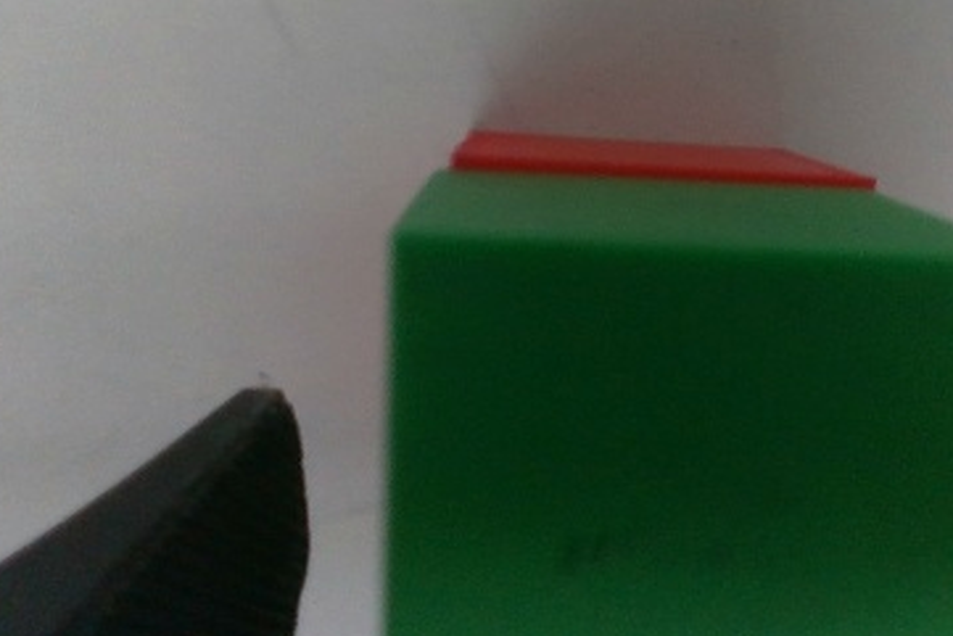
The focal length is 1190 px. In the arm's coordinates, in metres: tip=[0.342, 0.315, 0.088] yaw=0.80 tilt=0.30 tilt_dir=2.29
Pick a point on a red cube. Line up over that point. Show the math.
Red cube: at (658, 162)
Spot straight below the gripper: (660, 492)
Error right in the image ≈ 0.003 m
Error up in the image ≈ 0.030 m
Image right, in the arm's axes = (cos(yaw), sin(yaw)) = (cos(0.80), sin(0.80)) = (0.697, 0.717)
Image up, in the arm's axes = (-sin(yaw), cos(yaw)) = (-0.717, 0.697)
Move = error right × image right + error up × image up = 0.003 × (0.697, 0.717) + 0.030 × (-0.717, 0.697) = (-0.019, 0.023) m
New position = tip + move = (0.342, 0.315) + (-0.019, 0.023) = (0.323, 0.338) m
Distance to move = √((-0.019)² + 0.023²) = 0.030 m
Lined up to begin with (within 0.02 m)? 0.030 ≥ 0.02, so no
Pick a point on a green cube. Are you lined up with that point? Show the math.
Green cube: at (714, 402)
Spot straight below the gripper: (660, 492)
Error right in the image ≈ 0.003 m
Error up in the image ≈ 0.013 m
Image right, in the arm's axes = (cos(yaw), sin(yaw)) = (cos(0.80), sin(0.80)) = (0.697, 0.717)
Image up, in the arm's axes = (-sin(yaw), cos(yaw)) = (-0.717, 0.697)
Move = error right × image right + error up × image up = 0.003 × (0.697, 0.717) + 0.013 × (-0.717, 0.697) = (-0.007, 0.011) m
New position = tip + move = (0.342, 0.315) + (-0.007, 0.011) = (0.335, 0.326) m
Distance to move = √((-0.007)² + 0.011²) = 0.013 m
Lined up (within 0.02 m)? 0.013 < 0.02, so yes
